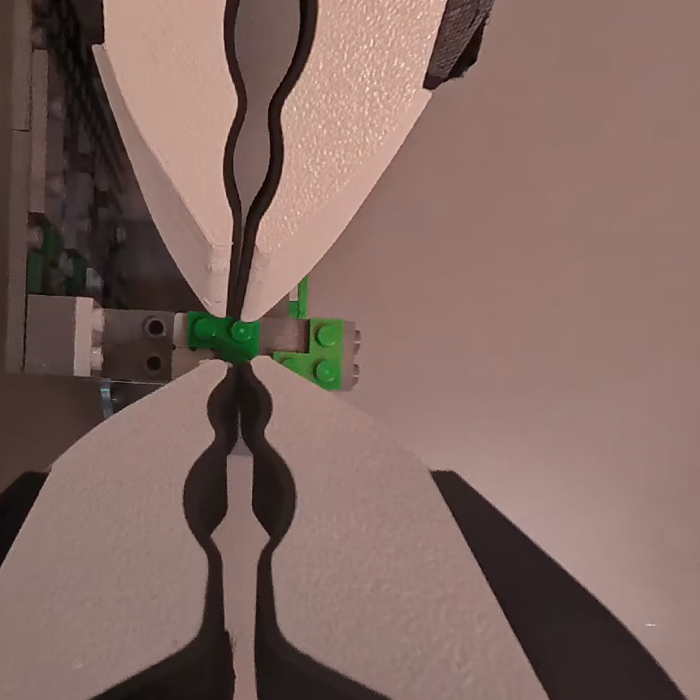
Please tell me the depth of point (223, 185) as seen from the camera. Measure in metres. 0.123 metres
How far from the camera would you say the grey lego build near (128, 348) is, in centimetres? 14.1 centimetres
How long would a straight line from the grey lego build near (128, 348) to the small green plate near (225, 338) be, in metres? 0.022 metres
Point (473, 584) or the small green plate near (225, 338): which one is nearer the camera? point (473, 584)
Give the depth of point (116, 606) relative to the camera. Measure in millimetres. 69 millimetres
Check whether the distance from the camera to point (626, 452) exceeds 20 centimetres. yes
